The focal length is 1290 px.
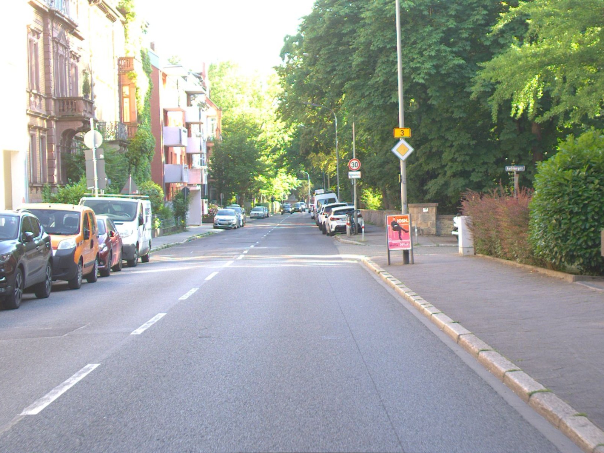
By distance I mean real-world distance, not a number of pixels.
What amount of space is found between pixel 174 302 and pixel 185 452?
12.6m

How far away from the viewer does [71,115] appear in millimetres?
53823

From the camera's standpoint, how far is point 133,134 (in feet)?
219

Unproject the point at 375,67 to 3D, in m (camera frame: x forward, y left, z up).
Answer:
(58.67, -3.34, 7.17)

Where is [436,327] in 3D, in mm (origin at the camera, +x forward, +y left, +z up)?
(16726, -1735, -1302)

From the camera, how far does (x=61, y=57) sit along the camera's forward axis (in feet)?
174

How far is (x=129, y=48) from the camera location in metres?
74.7

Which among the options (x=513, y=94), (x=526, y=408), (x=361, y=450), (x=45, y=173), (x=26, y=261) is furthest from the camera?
(x=45, y=173)

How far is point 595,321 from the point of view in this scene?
16.0 meters

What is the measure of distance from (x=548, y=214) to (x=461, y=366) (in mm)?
11443

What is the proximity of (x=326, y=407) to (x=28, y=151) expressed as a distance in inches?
1556

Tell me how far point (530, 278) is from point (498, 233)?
806cm

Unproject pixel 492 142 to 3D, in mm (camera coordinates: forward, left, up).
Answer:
(65362, -9614, 4235)

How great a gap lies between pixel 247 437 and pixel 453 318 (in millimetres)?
8889

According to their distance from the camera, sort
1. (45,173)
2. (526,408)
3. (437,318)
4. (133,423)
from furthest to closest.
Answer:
(45,173), (437,318), (526,408), (133,423)

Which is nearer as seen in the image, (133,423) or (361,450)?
(361,450)

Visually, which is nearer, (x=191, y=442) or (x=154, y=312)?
(x=191, y=442)

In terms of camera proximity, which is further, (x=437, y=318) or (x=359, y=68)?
(x=359, y=68)

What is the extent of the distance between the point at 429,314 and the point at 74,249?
9.36m

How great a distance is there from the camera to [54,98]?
51982mm

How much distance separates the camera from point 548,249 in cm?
2439

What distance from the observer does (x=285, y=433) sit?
8746 millimetres

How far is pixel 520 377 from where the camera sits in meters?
11.2
